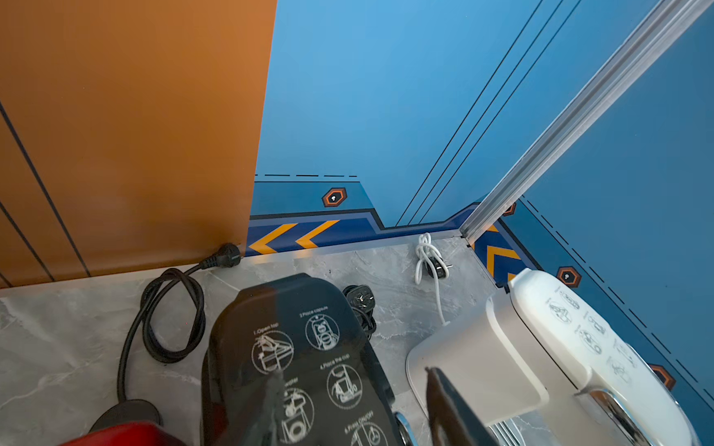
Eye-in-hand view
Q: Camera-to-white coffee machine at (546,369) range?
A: Around 10.8 in.
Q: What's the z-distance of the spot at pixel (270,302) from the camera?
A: The depth is 7.0 in.
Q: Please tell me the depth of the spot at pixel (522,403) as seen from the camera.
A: The depth is 11.8 in.
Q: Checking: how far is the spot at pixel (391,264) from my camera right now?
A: 22.5 in from the camera.
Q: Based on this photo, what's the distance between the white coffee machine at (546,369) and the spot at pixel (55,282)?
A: Around 23.4 in.
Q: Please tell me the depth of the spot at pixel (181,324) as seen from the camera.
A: It's 14.3 in away.
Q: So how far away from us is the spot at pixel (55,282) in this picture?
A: Roughly 14.0 in from the viewpoint.
